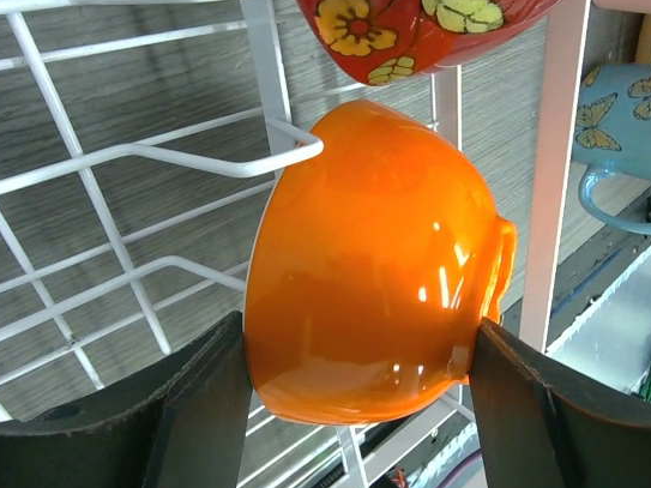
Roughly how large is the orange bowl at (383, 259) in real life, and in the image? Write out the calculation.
Real span ≈ 9.0 cm
Opposite edges: (339, 424), (419, 124)
Span in the image = √((419 - 339)² + (424 - 124)²) = 310 px
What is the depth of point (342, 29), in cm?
10.0
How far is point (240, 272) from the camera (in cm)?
22.5
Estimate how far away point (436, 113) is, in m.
0.213
